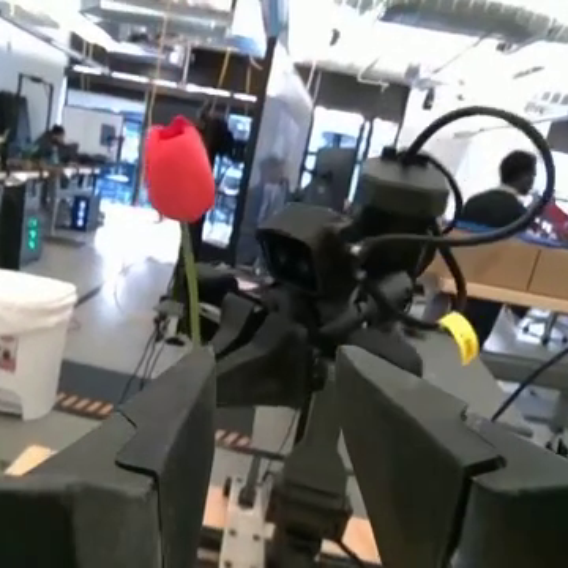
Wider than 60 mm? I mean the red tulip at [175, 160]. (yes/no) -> No.
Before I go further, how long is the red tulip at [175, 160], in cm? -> Around 4.5 cm, longest side.
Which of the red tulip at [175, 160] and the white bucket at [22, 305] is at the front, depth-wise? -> the red tulip
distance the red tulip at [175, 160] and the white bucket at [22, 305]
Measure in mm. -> They're about 2068 mm apart.
